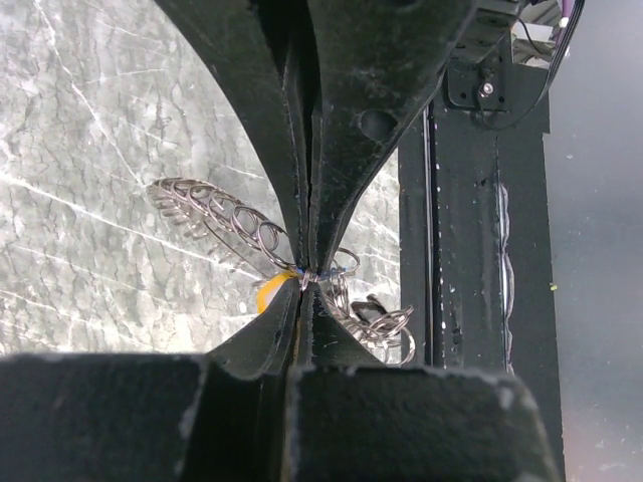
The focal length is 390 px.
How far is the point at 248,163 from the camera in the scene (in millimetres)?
321

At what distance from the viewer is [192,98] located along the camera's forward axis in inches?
12.43

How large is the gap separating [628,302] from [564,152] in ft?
0.535

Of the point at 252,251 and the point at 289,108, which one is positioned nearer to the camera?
the point at 289,108

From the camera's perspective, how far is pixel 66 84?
29.7 cm

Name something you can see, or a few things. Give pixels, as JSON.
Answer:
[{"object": "dark key", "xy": [374, 305]}]

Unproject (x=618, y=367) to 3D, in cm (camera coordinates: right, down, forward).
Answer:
(29.0, 12.0, 37.9)

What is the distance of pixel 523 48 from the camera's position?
0.383 m

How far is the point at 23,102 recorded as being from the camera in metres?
0.289

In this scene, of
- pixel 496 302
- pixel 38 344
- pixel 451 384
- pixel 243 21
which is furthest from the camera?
pixel 496 302

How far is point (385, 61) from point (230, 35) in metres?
0.026

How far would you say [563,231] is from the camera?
0.377 meters

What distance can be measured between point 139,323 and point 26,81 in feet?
0.655

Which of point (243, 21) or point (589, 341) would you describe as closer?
point (243, 21)

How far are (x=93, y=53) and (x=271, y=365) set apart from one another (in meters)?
0.331

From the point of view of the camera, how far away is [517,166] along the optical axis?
1.217ft

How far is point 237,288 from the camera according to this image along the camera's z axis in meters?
0.312

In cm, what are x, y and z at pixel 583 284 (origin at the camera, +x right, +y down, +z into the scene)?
(25.5, 4.0, 37.7)
